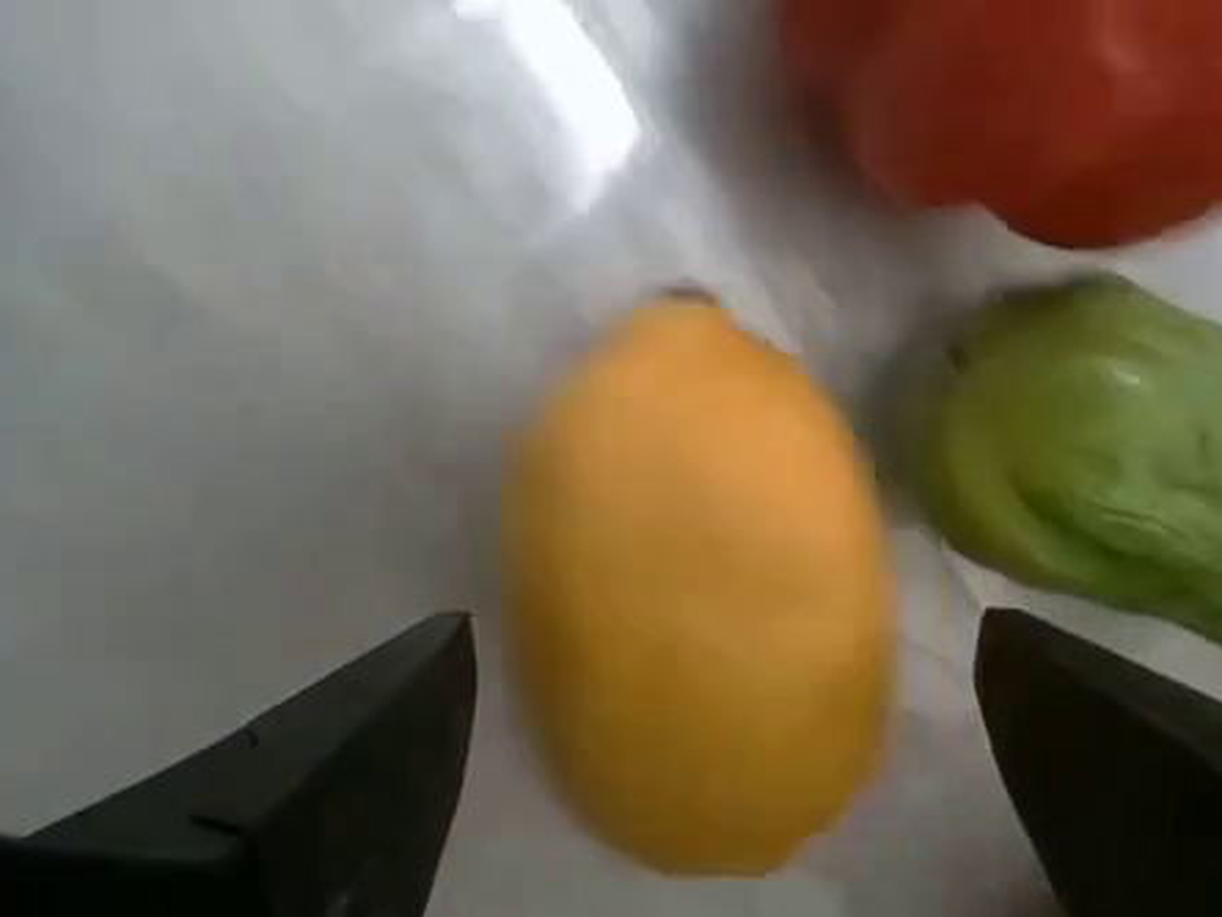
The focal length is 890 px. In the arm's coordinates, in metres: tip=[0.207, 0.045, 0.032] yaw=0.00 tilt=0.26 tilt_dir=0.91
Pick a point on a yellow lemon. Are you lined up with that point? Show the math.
Yellow lemon: at (697, 620)
Where the gripper would land: (729, 656)
Offset right in the image ≈ -0.005 m
Offset up in the image ≈ 0.006 m
Image right, in the arm's axes = (cos(yaw), sin(yaw)) = (cos(0.00), sin(0.00)) = (1.000, 0.000)
Image up, in the arm's axes = (-sin(yaw), cos(yaw)) = (0.000, 1.000)
Move = offset right × image right + offset up × image up = -0.005 × (1.000, 0.000) + 0.006 × (0.000, 1.000) = (-0.005, 0.006) m
New position = tip + move = (0.207, 0.045) + (-0.005, 0.006) = (0.202, 0.051) m
Length of the move = √((-0.005)² + 0.006²) = 0.008 m
Lined up (within 0.02 m)? 0.008 < 0.02, so yes
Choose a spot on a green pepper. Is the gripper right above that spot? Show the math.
Green pepper: at (1209, 524)
Where the gripper would land: (729, 656)
Offset right in the image ≈ 0.067 m
Offset up in the image ≈ 0.014 m
Image right, in the arm's axes = (cos(yaw), sin(yaw)) = (cos(0.00), sin(0.00)) = (1.000, 0.000)
Image up, in the arm's axes = (-sin(yaw), cos(yaw)) = (0.000, 1.000)
Move = offset right × image right + offset up × image up = 0.067 × (1.000, 0.000) + 0.014 × (0.000, 1.000) = (0.067, 0.014) m
New position = tip + move = (0.207, 0.045) + (0.067, 0.014) = (0.274, 0.059) m
Length of the move = √(0.067² + 0.014²) = 0.068 m
Lined up (within 0.02 m)? 0.068 ≥ 0.02, so no
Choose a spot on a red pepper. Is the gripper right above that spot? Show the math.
Red pepper: at (1105, 100)
Where the gripper would land: (729, 656)
Offset right in the image ≈ 0.040 m
Offset up in the image ≈ 0.065 m
Image right, in the arm's axes = (cos(yaw), sin(yaw)) = (cos(0.00), sin(0.00)) = (1.000, 0.000)
Image up, in the arm's axes = (-sin(yaw), cos(yaw)) = (0.000, 1.000)
Move = offset right × image right + offset up × image up = 0.040 × (1.000, 0.000) + 0.065 × (0.000, 1.000) = (0.040, 0.065) m
New position = tip + move = (0.207, 0.045) + (0.040, 0.065) = (0.247, 0.110) m
Length of the move = √(0.040² + 0.065²) = 0.076 m
Lined up (within 0.02 m)? 0.076 ≥ 0.02, so no
